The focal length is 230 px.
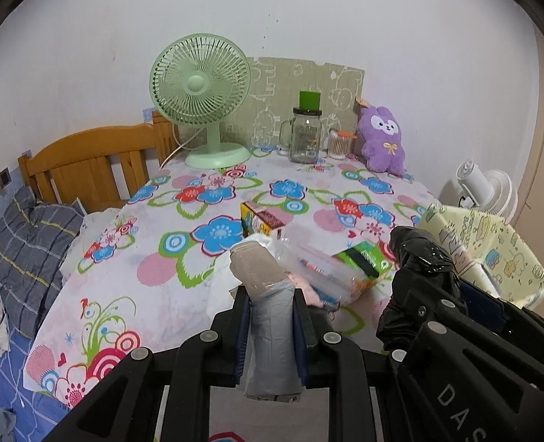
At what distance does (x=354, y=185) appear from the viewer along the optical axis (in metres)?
0.476

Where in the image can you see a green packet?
(363, 259)

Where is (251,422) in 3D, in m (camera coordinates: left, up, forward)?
(0.016, -0.157, 0.125)

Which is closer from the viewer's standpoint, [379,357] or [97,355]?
[379,357]

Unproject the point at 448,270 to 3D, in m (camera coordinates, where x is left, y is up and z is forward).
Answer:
(-0.096, -0.025, 0.094)

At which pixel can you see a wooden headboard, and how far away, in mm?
(91, 169), 646 mm

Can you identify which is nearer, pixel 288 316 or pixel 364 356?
pixel 364 356

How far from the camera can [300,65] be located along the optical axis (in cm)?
53.8

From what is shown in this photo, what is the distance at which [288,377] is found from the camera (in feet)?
0.266

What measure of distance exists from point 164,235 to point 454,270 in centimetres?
34.0

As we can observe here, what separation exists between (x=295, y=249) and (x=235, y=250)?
0.134 meters

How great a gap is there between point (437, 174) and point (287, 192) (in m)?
0.690

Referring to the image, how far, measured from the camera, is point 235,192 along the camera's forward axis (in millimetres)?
426

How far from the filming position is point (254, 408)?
0.447 feet

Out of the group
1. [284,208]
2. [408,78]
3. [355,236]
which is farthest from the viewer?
[408,78]

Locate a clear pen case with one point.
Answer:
(317,265)

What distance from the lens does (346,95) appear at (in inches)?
22.97

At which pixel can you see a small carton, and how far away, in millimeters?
[260,222], 263 millimeters

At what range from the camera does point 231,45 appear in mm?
347

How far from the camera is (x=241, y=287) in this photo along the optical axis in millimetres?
113

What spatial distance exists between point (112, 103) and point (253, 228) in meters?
0.707
